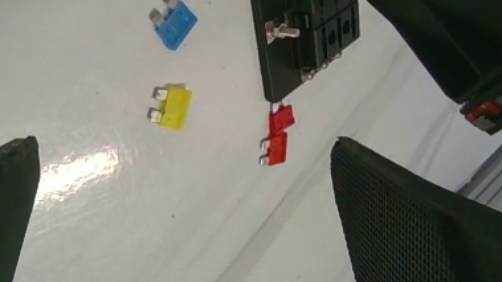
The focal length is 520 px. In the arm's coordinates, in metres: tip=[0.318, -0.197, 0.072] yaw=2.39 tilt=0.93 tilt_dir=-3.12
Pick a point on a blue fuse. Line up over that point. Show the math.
Blue fuse: at (174, 25)
Spot straight below the gripper: (49, 95)
Gap right in the image ≈ 0.060 m
Gap up in the image ≈ 0.019 m
Image right, in the arm's axes = (cos(yaw), sin(yaw)) = (cos(2.39), sin(2.39)) = (-0.731, 0.683)
Image up, in the arm's axes = (-sin(yaw), cos(yaw)) = (-0.683, -0.731)
Move = gap right × image right + gap up × image up = 0.060 × (-0.731, 0.683) + 0.019 × (-0.683, -0.731) = (-0.057, 0.027) m
Goal = tip + move = (0.318, -0.197) + (-0.057, 0.027) = (0.261, -0.170) m
Distance to move = √((-0.057)² + 0.027²) = 0.063 m
Already lined up (within 0.02 m)? 0.063 ≥ 0.02, so no
